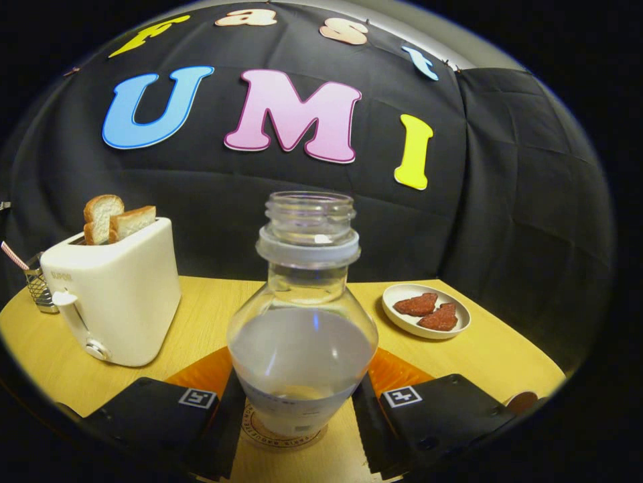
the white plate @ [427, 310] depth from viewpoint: 36.2 cm.
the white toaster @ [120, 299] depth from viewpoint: 12.8 cm.
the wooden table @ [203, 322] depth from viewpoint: 26.2 cm.
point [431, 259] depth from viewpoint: 81.5 cm.
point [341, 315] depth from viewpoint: 8.4 cm.
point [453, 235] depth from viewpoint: 84.6 cm.
